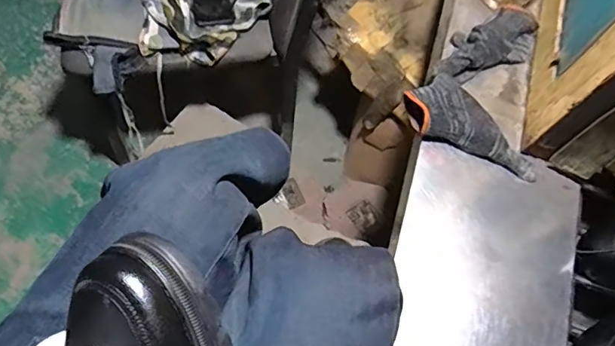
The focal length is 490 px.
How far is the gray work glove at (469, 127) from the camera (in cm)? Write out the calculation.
Edges: (431, 79), (532, 182)
Real size ≈ 18.0 cm
Size in the image = sqrt((532 - 431)^2 + (182 - 79)^2) = 144 px
Distance from the camera = focal length * real size / size in the image = 490 * 18.0 / 144 = 61.2 cm
